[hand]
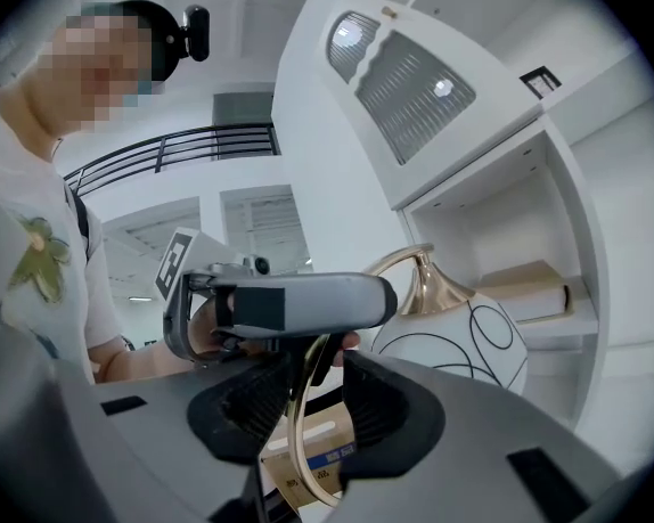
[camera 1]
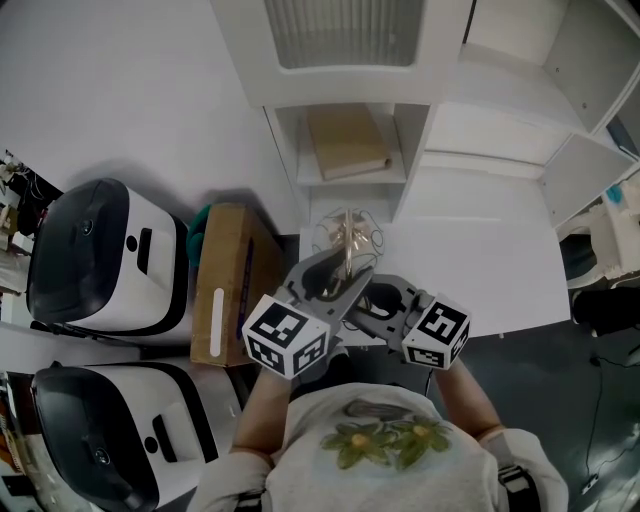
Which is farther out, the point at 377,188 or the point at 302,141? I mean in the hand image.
the point at 302,141
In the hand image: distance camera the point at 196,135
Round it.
1.7 meters
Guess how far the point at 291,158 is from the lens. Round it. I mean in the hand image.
1.7 meters
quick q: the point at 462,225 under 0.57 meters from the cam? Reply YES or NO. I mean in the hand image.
YES
